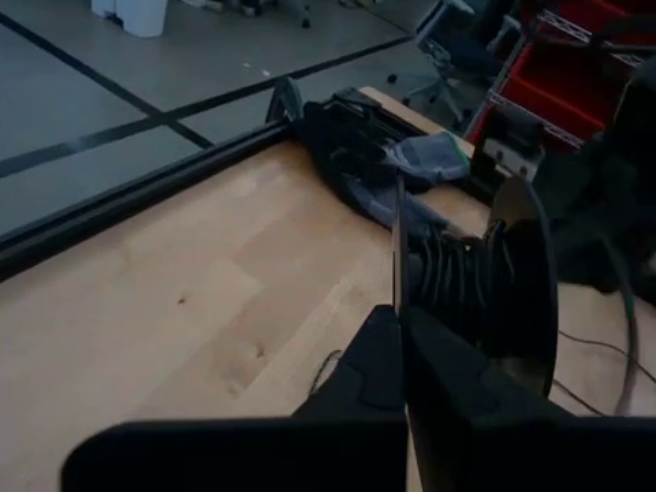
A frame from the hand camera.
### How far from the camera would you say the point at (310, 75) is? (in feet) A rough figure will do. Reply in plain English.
Its depth is about 9 feet.

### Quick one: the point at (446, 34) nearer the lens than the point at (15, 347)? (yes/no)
no

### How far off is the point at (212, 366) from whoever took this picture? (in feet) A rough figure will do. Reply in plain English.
Around 1 foot.

